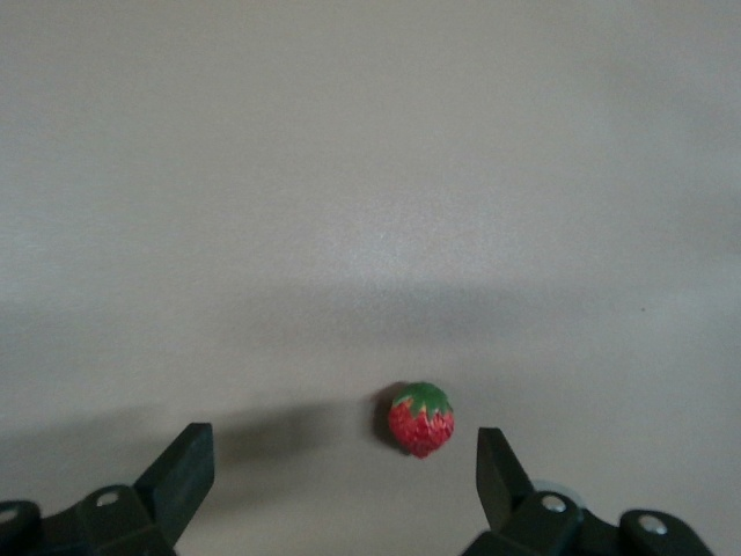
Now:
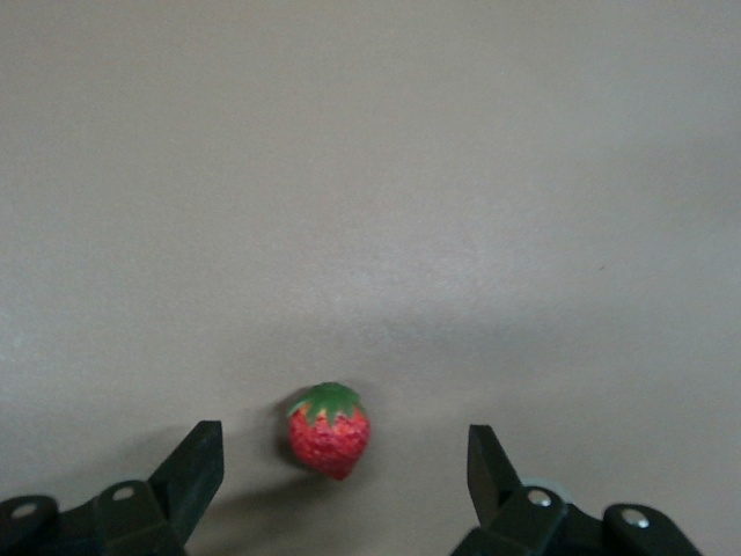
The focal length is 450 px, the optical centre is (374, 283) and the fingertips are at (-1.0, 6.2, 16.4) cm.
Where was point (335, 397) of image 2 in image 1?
[433, 397]
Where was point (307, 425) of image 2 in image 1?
[409, 416]
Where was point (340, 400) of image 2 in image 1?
[437, 399]
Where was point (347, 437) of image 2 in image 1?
[440, 430]
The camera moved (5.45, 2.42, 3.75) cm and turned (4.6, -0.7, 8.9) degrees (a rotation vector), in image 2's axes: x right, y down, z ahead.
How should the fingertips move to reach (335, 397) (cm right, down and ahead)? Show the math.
In image 1: (433, 397)
Lens distortion: small
Without the rotation = (433, 397) rotated by (-4.6, 0.7, -8.9) degrees = (460, 425)
Parallax in x = 460 - 335 = 125 px
Pixels from centre = 460 - 374 = 86 px
Depth = (focal length * move right - pixels from centre * move ahead) / parallax = (450 * 5.45 - 86 * 3.75) / 125 = (2452.5 - 322.5) / 125 = 2130 / 125 = 17.0 cm
Right of the camera = (x - centre x) * depth / focal length = (335 - 374) * 17.0 / 450 = -1.5 cm
Down from the camera = (y - centre y) * depth / focal length = (397 - 283) * 17.0 / 450 = 4.3 cm
From the fingertips = (right, down, depth) - fingertips = (-1.5, 4.3, 17.0) - (-1.0, 6.2, 16.4) = (-0.5, -1.9, 0.6) cm
Between the fingers? no
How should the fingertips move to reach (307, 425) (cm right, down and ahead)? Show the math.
In image 1: (409, 416)
Lens distortion: small
Without the rotation = (409, 416) rotated by (-4.6, 0.7, -8.9) degrees = (439, 449)
Parallax in x = 439 - 307 = 132 px
Pixels from centre = 439 - 374 = 65 px
Depth = (focal length * move right - pixels from centre * move ahead) / parallax = (450 * 5.45 - 65 * 3.75) / 132 = (2452.5 - 243.75) / 132 = 2208.75 / 132 = 16.7 cm
Right of the camera = (x - centre x) * depth / focal length = (307 - 374) * 16.7 / 450 = -2.5 cm
Down from the camera = (y - centre y) * depth / focal length = (425 - 283) * 16.7 / 450 = 5.3 cm
From the fingertips = (right, down, depth) - fingertips = (-2.5, 5.3, 16.7) - (-1.0, 6.2, 16.4) = (-1.5, -0.9, 0.3) cm
Between the fingers? yes
